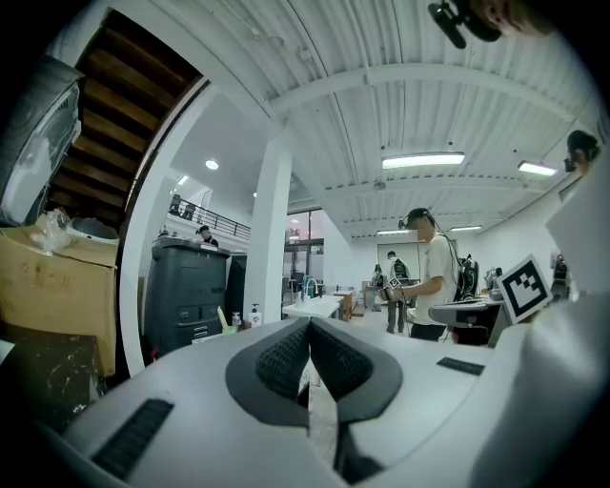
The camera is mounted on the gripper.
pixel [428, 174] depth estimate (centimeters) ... 199.7
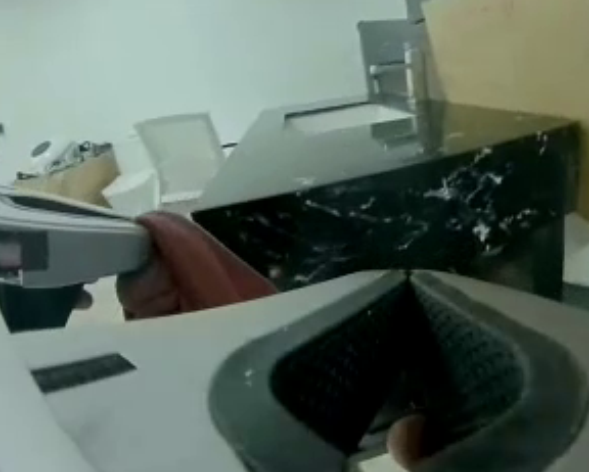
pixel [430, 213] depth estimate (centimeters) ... 33.7
